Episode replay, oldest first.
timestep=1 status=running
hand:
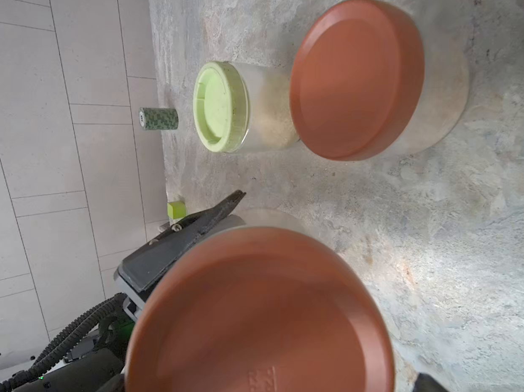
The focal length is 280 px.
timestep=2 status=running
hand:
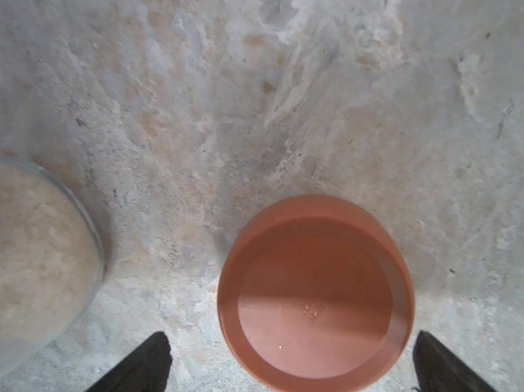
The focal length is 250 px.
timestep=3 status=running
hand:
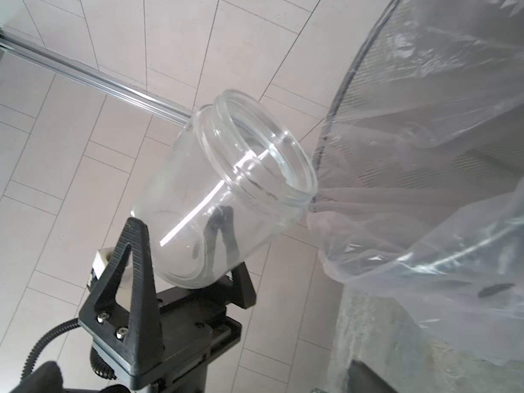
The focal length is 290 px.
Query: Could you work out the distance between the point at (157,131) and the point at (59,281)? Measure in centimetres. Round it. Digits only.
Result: 41
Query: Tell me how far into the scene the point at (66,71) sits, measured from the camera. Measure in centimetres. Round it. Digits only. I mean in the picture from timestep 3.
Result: 63
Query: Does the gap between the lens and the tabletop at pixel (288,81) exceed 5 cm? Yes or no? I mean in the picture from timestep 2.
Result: Yes.
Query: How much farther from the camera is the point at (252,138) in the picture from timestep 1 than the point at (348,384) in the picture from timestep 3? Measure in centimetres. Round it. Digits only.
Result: 21
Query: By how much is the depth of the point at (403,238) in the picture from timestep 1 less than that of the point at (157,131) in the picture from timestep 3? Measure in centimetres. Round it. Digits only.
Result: 43
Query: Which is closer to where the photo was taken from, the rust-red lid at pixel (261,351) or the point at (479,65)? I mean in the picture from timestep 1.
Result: rust-red lid at pixel (261,351)
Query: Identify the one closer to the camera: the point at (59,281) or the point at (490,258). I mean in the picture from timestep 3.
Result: point at (490,258)
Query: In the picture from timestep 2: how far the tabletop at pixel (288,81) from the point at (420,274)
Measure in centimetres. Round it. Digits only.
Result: 10
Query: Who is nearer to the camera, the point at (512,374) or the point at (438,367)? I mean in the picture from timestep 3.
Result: point at (512,374)
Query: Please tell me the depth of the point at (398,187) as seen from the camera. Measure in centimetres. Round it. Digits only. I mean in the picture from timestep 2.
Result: 10
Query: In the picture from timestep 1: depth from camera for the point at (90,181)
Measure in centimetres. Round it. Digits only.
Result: 69
